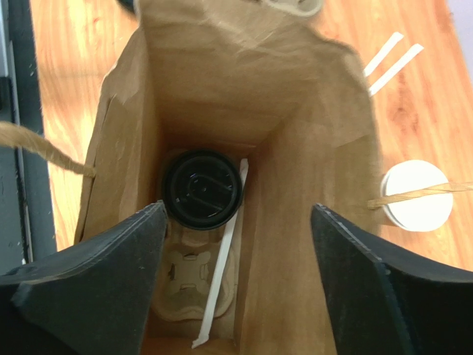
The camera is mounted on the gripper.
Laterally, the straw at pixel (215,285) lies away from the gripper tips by 3.1 centimetres left.
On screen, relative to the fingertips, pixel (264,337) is lower.
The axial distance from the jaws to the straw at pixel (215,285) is 7.2 centimetres.
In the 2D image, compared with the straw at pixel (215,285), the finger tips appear higher.
